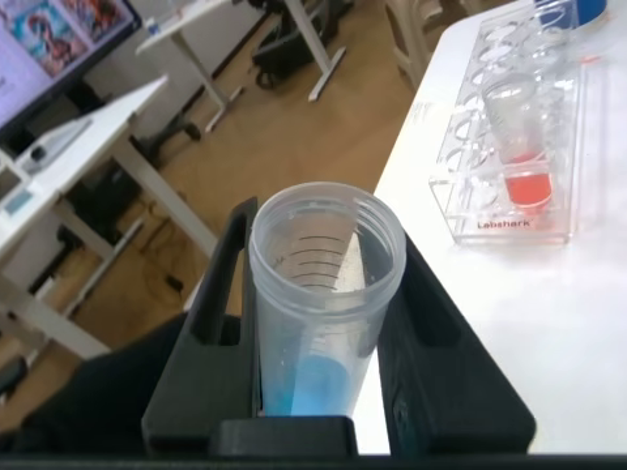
Prompt: What's the range from the camera to the spot at pixel column 460, row 24? Round it. Answer in a sentence.
Response: In camera coordinates, the spot at pixel column 460, row 24 has a depth of 2 feet.

Prompt: Length of the straight line joining the spot at pixel column 141, row 28 and the spot at pixel column 97, row 244? Round it. Answer in a sentence.
Response: The vector from the spot at pixel column 141, row 28 to the spot at pixel column 97, row 244 has a length of 5 feet.

Prompt: What is the depth value of the spot at pixel column 141, row 28? Round it. Answer in a sentence.
Response: The spot at pixel column 141, row 28 is at a depth of 10 feet.

Prompt: how far is the spot at pixel column 348, row 145 from the spot at pixel column 365, row 80 in real life
Round it. Answer in a sentence.
Response: The distance from the spot at pixel column 365, row 80 to the spot at pixel column 348, row 145 is 2 feet.

Prompt: Could you check if the spot at pixel column 348, row 145 is closer to the camera than 3 feet? Answer yes or no.
Response: no

Prompt: What's the camera's distance to the spot at pixel column 365, row 80? Round it. Answer in a sentence.
Response: The range from the camera to the spot at pixel column 365, row 80 is 8 feet.

